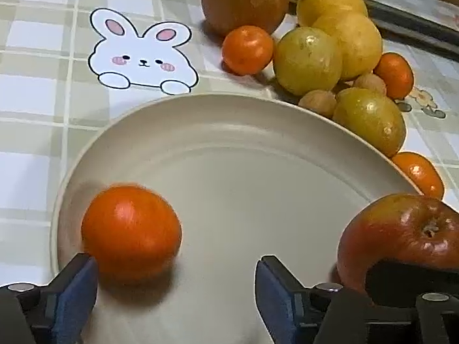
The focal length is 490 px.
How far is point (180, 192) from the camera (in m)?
0.230
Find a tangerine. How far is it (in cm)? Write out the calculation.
Location: (130, 228)
Edge pixels: (103, 190), (157, 275)
Apparent span = sqrt((157 - 103)^2 + (275 - 190)^2) = 101 px
True span: about 3.8 cm
Distance from the camera = focal length * true span / apparent span = 490 * 3.8 / 101 = 18.4 cm
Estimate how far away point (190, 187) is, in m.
0.234
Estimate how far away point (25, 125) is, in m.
0.245
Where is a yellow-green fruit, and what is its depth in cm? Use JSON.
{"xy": [307, 57], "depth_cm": 30.2}
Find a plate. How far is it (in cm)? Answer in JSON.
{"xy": [256, 177], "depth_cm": 24.9}
